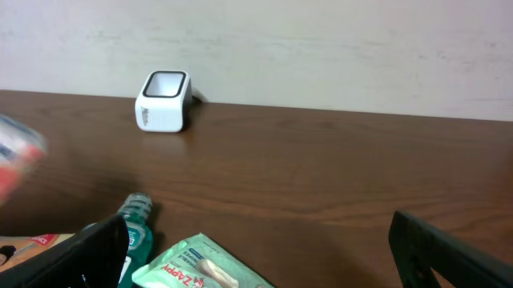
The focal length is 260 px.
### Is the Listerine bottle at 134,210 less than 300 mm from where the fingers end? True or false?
true

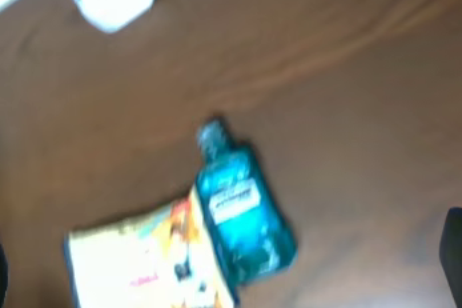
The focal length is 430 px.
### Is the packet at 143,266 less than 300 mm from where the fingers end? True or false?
false

